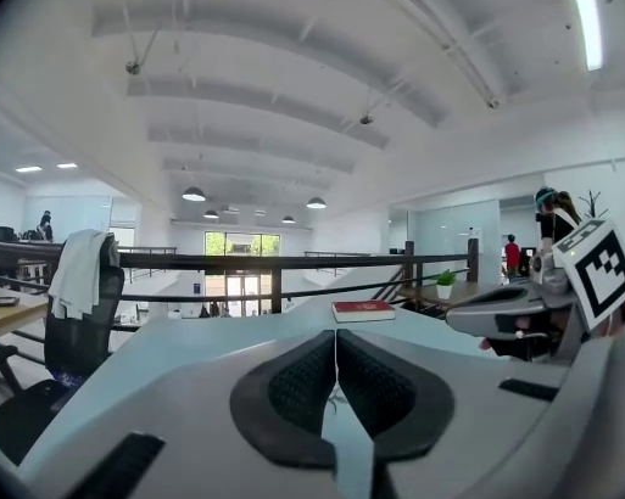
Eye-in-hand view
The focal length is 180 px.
Compare the depth of the spot at 293,212 and the red book at 364,310; which is closer to the camera?
red book at 364,310
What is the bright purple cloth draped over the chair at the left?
The cloth draped over the chair is whitish, not bright purple.
What's the distance between the red book at 364,310 and the spot at 293,121? (in feet)
13.7
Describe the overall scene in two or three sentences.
A gripper with dark textured fingers points over a pale table in a bright, white-walled upper level with a curved, beamed ceiling. Dark railings run across the view, with hanging lamps and tall windows showing greenery beyond. A few people are in the background, and another gripper-like device with a black-and-white marker is on the right.
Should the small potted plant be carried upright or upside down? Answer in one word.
Upright
